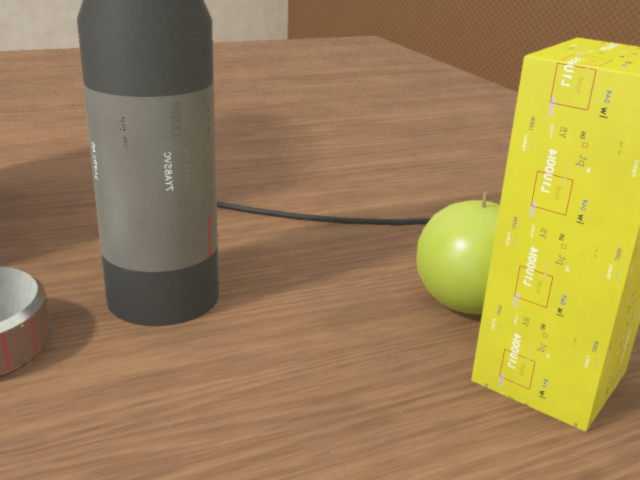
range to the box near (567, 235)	356 millimeters
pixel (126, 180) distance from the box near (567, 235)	246 millimeters
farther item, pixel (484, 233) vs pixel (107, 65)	Pixel (484, 233)
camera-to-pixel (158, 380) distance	412 millimeters
